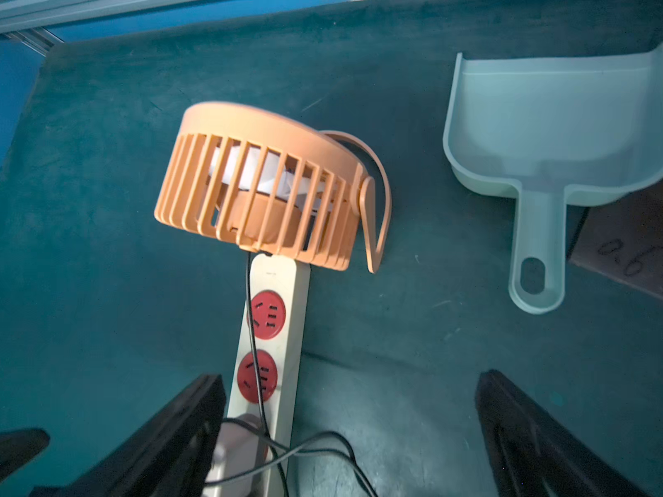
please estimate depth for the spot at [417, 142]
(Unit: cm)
approx. 25.2 centimeters
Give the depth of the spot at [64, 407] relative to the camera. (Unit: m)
approx. 0.336 meters
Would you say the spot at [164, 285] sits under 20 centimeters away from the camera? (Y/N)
N
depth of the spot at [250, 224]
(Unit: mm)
approx. 142 millimeters
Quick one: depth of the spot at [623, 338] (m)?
approx. 0.180 meters
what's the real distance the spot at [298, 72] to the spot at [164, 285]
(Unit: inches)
approx. 10.7 inches
